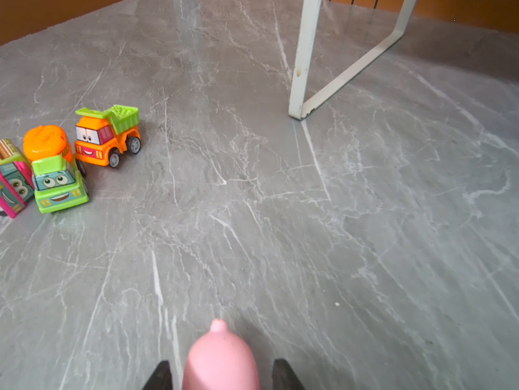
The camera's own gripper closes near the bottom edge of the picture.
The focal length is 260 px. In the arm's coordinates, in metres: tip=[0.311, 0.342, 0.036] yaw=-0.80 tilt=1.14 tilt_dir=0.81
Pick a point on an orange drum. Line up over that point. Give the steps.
Orange drum: pixel (46, 142)
Going straight down, the gripper lands at: (219, 372)
Gap right in the image ≈ -0.111 m
Gap up in the image ≈ 0.124 m
Image right, in the arm's axes = (cos(yaw), sin(yaw)) = (cos(-0.80), sin(-0.80)) = (0.697, -0.717)
Image up, in the arm's axes = (-sin(yaw), cos(yaw)) = (0.717, 0.697)
Move = gap right × image right + gap up × image up = -0.111 × (0.697, -0.717) + 0.124 × (0.717, 0.697) = (0.012, 0.166) m
New position = tip + move = (0.311, 0.342) + (0.012, 0.166) = (0.323, 0.508) m
Length of the move = √(0.012² + 0.166²) = 0.166 m
Lined up already (within 0.02 m)? 0.166 ≥ 0.02, so no
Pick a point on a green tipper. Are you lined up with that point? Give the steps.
Green tipper: pixel (106, 132)
Going straight down, the gripper lands at: (219, 372)
Gap right in the image ≈ -0.079 m
Gap up in the image ≈ 0.141 m
Image right, in the arm's axes = (cos(yaw), sin(yaw)) = (cos(-0.80), sin(-0.80)) = (0.697, -0.717)
Image up, in the arm's axes = (-sin(yaw), cos(yaw)) = (0.717, 0.697)
Move = gap right × image right + gap up × image up = -0.079 × (0.697, -0.717) + 0.141 × (0.717, 0.697) = (0.046, 0.155) m
New position = tip + move = (0.311, 0.342) + (0.046, 0.155) = (0.357, 0.497) m
Length of the move = √(0.046² + 0.155²) = 0.162 m
Lined up (within 0.02 m)? 0.162 ≥ 0.02, so no
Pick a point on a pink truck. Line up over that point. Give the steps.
Pink truck: pixel (3, 181)
Going straight down, the gripper lands at: (219, 372)
Gap right in the image ≈ -0.139 m
Gap up in the image ≈ 0.105 m
Image right, in the arm's axes = (cos(yaw), sin(yaw)) = (cos(-0.80), sin(-0.80)) = (0.697, -0.717)
Image up, in the arm's axes = (-sin(yaw), cos(yaw)) = (0.717, 0.697)
Move = gap right × image right + gap up × image up = -0.139 × (0.697, -0.717) + 0.105 × (0.717, 0.697) = (-0.022, 0.173) m
New position = tip + move = (0.311, 0.342) + (-0.022, 0.173) = (0.289, 0.515) m
Length of the move = √((-0.022)² + 0.173²) = 0.174 m
Lined up already (within 0.02 m)? 0.174 ≥ 0.02, so no
